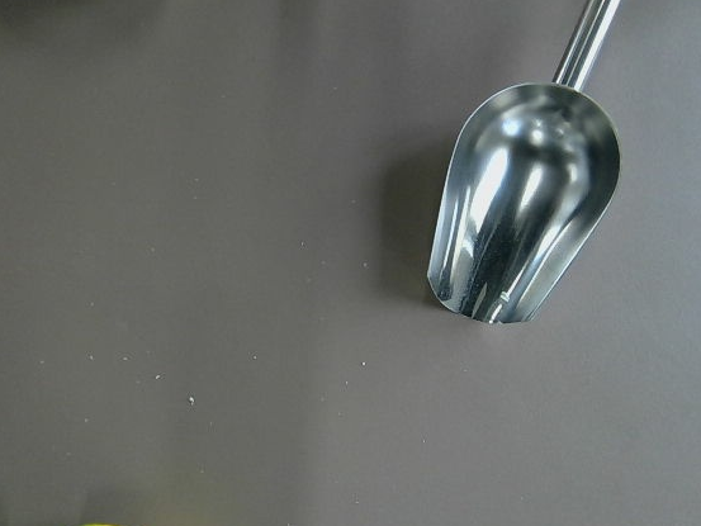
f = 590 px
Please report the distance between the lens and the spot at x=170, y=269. approximately 38.7 cm
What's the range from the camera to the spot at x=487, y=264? approximately 36.2 cm
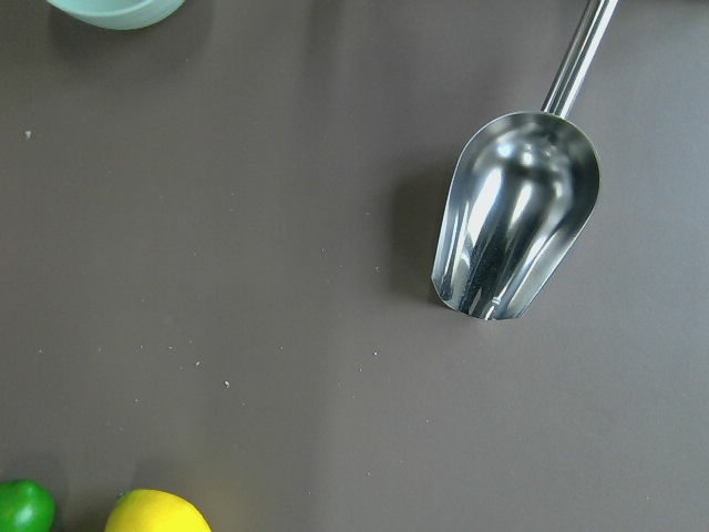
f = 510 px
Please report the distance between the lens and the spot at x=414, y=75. approximately 39.7 cm
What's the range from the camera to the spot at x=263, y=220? approximately 39.3 cm
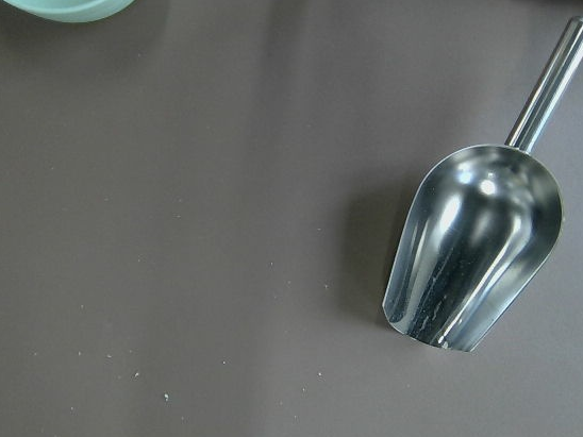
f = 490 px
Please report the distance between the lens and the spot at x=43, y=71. approximately 37.8 cm
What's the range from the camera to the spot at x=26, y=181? approximately 37.4 cm
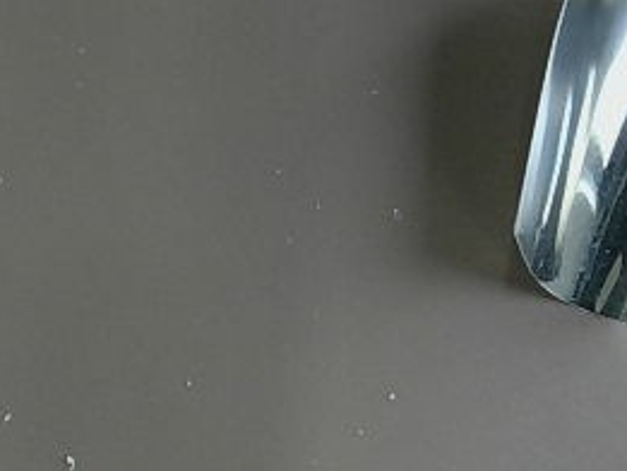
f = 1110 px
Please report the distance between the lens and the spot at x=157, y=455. approximately 38.6 cm
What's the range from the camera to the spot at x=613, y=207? approximately 36.4 cm
